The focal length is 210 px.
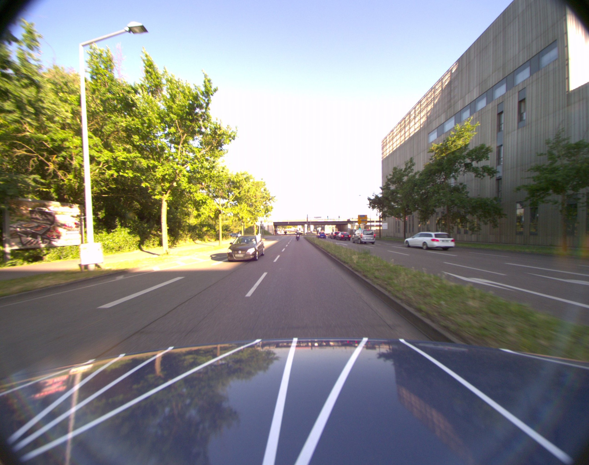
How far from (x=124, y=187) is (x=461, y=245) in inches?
1094

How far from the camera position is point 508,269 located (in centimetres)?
868

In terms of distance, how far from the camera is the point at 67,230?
45.3ft

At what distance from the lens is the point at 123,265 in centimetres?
1097

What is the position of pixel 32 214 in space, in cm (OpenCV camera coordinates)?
(-1533, -118, 1204)

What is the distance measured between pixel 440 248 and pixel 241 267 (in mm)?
14501

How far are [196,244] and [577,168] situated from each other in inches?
1329

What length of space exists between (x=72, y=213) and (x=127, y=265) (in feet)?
25.0

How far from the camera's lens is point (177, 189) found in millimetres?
14774

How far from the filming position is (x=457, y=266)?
29.9 feet

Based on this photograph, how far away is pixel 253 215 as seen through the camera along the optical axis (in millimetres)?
34501

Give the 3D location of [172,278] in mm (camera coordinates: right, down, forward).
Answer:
(-4825, 1700, 8104)

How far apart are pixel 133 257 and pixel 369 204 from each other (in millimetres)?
38835

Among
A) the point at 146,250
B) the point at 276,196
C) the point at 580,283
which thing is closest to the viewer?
the point at 580,283

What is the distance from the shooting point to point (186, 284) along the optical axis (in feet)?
23.0

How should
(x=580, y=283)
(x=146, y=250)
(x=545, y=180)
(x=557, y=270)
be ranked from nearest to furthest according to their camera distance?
(x=580, y=283), (x=557, y=270), (x=545, y=180), (x=146, y=250)

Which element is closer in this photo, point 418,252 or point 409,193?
point 418,252

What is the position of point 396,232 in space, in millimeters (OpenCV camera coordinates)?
(24528, -555, 50310)

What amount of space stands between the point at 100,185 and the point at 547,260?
2988cm

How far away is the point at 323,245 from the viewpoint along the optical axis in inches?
756

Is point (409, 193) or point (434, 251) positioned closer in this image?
point (434, 251)

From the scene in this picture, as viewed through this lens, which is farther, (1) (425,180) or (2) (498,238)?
(2) (498,238)

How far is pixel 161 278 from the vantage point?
8.12 meters
